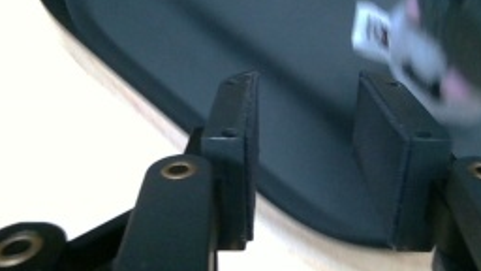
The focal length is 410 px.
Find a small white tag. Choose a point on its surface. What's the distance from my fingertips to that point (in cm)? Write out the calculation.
Where the fingertips would meet: at (305, 115), depth ~ 11.2 cm
Small white tag: at (372, 19), depth ~ 22.1 cm
Ahead = object depth - fingertip depth = 22.1 - 11.2 = 10.9 cm
Right of the fingertips ~ 4.5 cm
Down from the fingertips ~ -4.5 cm
Distance = sqrt(ahead**2 + right**2 + down**2) = sqrt(10.9**2 + 4.5**2 + (-4.5)**2) = 12.6 cm
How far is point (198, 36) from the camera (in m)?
0.23
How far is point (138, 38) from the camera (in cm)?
23.7
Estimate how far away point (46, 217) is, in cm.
21.8
